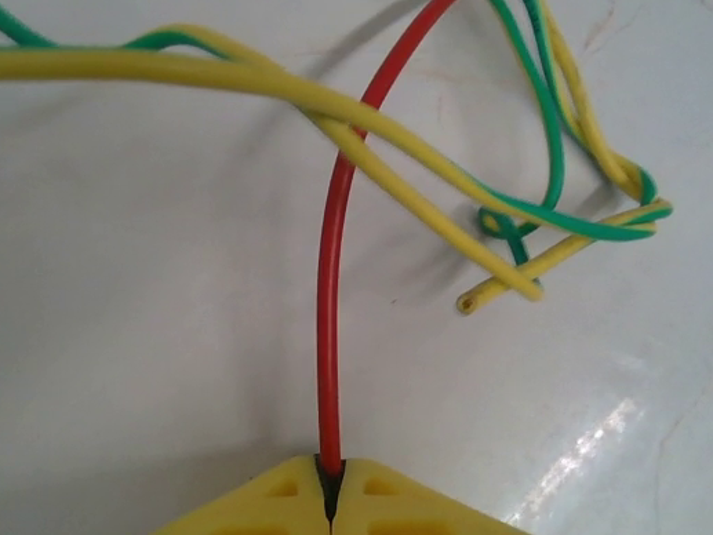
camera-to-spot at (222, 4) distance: 11.4 cm
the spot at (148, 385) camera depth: 9.3 cm
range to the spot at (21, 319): 9.2 cm
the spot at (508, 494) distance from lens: 10.1 cm
